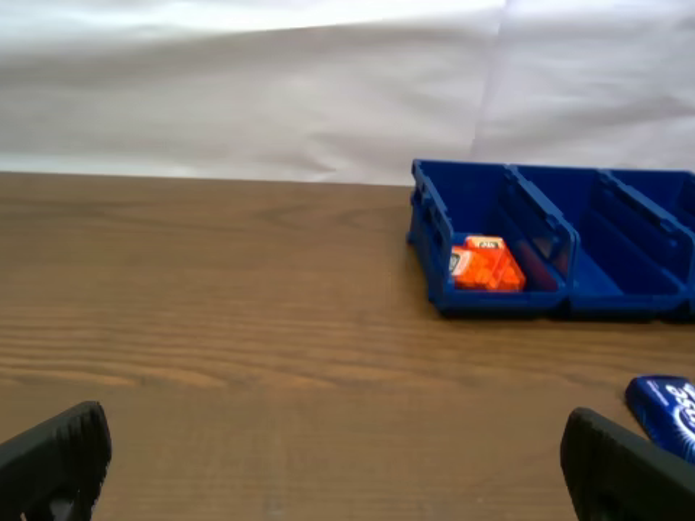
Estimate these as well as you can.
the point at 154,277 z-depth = 15.9 in.
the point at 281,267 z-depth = 17.1 in.
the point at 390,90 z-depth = 21.3 in.
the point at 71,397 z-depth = 11.4 in.
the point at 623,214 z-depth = 17.6 in.
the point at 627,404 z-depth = 12.8 in.
